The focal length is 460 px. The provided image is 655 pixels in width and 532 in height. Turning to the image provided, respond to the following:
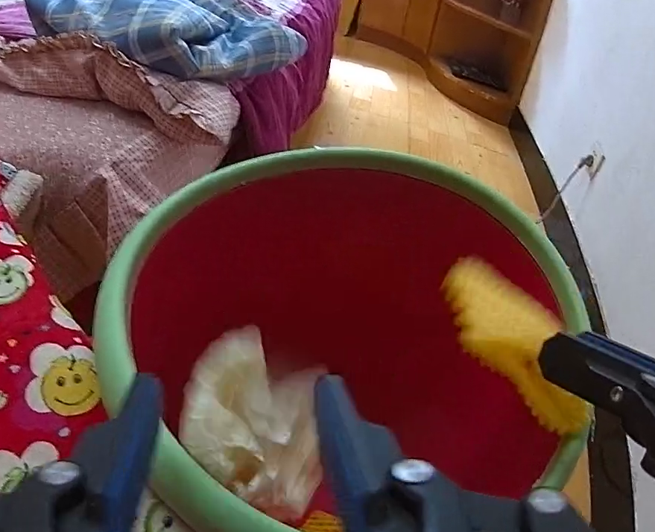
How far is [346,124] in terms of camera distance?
1.618 meters

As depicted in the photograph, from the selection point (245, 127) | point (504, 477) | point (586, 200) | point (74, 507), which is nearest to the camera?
point (74, 507)

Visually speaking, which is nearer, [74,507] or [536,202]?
[74,507]

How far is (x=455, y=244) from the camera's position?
0.296 metres

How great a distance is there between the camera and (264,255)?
295 mm

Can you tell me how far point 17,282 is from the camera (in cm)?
19.1

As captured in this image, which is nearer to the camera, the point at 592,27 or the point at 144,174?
the point at 144,174

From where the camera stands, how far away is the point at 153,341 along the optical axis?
21.0cm

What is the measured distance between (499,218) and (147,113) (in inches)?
16.07

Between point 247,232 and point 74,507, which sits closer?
point 74,507

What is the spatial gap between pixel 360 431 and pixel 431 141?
1.690 metres

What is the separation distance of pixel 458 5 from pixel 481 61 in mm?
332

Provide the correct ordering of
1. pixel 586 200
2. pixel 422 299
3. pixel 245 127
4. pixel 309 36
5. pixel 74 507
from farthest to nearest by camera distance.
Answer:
pixel 586 200
pixel 309 36
pixel 245 127
pixel 422 299
pixel 74 507

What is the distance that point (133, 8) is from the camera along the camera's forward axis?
0.477 metres

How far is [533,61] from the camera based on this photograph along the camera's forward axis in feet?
5.623

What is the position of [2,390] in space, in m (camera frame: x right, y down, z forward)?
(-0.133, 0.053, 0.150)

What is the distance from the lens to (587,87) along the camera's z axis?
1.232m

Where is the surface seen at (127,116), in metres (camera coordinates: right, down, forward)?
(-0.237, -0.184, 0.495)

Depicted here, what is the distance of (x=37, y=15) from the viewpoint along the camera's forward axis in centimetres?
47.6

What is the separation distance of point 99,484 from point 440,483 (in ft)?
0.204

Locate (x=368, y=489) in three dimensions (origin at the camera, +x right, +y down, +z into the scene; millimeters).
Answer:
(9, 40, 77)

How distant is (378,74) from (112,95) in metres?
1.846

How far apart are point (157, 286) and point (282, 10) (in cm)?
83.5
